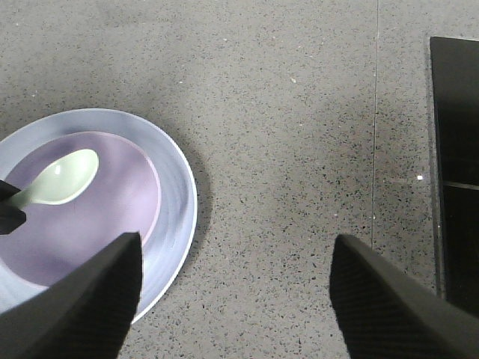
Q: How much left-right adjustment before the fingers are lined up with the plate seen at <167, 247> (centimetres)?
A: 6.2 centimetres to the left
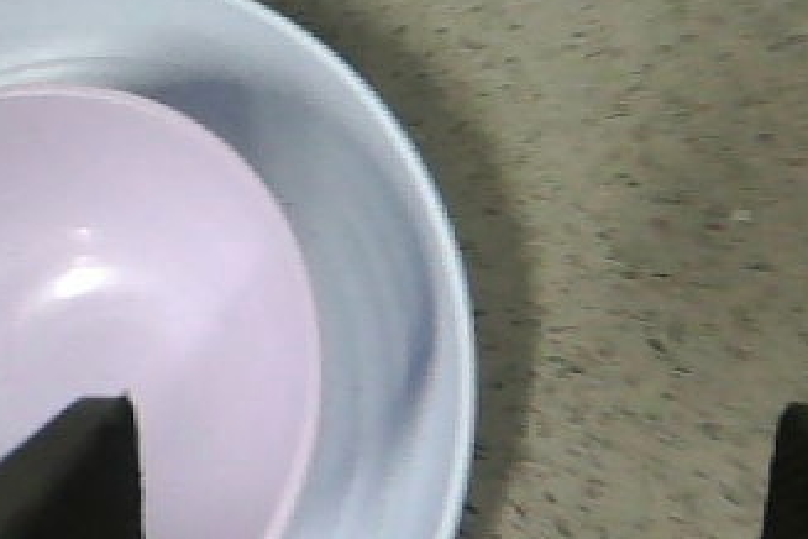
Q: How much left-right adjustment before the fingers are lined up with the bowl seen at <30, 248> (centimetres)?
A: 10.2 centimetres to the left
